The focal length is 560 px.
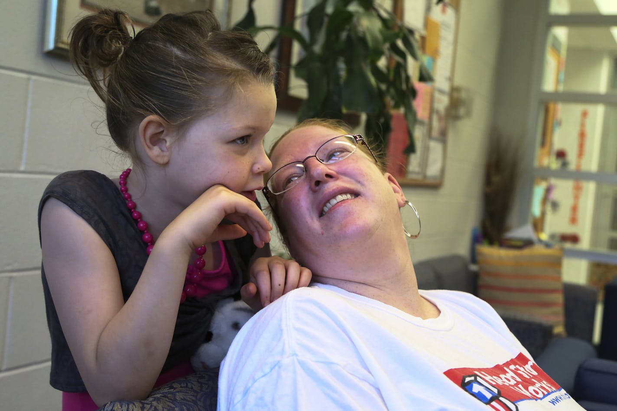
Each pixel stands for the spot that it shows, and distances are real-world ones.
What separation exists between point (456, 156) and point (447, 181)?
33 cm

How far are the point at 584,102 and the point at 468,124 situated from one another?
121cm

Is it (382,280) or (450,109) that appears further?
(450,109)

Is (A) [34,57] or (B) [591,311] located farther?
(B) [591,311]

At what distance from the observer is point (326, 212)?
1.23m

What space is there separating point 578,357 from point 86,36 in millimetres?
2397

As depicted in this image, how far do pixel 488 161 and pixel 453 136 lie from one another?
0.99 metres

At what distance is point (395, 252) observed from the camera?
1300 mm

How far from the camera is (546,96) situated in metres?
5.43

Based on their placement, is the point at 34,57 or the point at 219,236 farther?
the point at 34,57

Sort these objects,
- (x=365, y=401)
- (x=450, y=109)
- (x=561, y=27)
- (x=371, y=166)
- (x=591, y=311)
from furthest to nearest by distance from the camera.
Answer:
(x=561, y=27)
(x=450, y=109)
(x=591, y=311)
(x=371, y=166)
(x=365, y=401)

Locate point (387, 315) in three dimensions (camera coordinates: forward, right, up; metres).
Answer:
(1.12, 0.16, -0.22)

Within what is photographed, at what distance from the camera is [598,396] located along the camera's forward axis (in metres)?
1.84

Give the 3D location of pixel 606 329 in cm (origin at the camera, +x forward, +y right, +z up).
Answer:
(334, 177, -73)

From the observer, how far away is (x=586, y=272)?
5270 millimetres

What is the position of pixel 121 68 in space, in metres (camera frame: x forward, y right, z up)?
(1.10, -0.37, 0.27)

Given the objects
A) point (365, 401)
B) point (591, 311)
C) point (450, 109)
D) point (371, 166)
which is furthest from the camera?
point (450, 109)

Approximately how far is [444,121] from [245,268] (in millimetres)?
3389

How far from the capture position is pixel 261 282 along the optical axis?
44.2 inches

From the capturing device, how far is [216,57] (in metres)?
1.07

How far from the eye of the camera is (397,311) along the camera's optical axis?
1.14m

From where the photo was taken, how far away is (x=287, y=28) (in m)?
2.10

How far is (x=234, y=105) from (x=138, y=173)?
258 millimetres
